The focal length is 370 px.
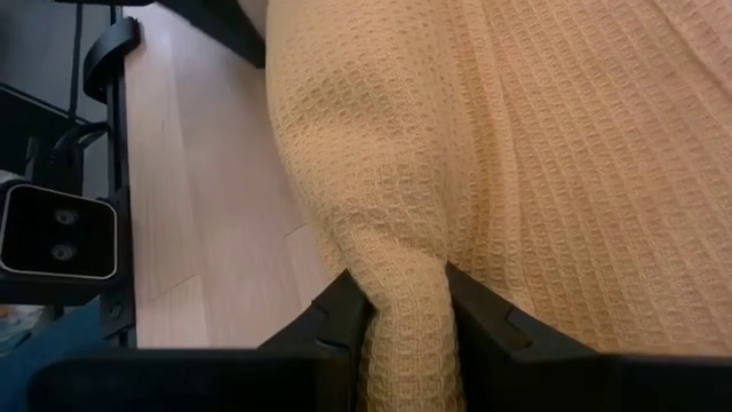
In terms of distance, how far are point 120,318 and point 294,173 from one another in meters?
0.138

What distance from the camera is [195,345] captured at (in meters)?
0.153

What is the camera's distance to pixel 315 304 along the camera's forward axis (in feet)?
0.241

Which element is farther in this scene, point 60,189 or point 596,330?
point 60,189

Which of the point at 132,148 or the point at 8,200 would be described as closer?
the point at 8,200

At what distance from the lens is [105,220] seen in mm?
182

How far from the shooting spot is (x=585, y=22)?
0.114 m

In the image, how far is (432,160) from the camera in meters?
0.095

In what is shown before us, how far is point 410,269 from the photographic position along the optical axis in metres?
0.084

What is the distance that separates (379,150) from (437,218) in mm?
23

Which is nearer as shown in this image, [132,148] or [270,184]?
[270,184]

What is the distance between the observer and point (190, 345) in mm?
155

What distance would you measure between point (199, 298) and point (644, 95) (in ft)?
0.574

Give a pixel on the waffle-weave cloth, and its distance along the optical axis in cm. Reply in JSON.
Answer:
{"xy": [405, 308], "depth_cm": 7.9}

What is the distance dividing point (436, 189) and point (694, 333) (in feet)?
0.220

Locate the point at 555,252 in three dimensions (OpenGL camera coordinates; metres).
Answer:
(0.050, -0.012, -0.099)

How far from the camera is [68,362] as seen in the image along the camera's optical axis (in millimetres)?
34

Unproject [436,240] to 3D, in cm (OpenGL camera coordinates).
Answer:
(1.7, -0.8, -9.3)
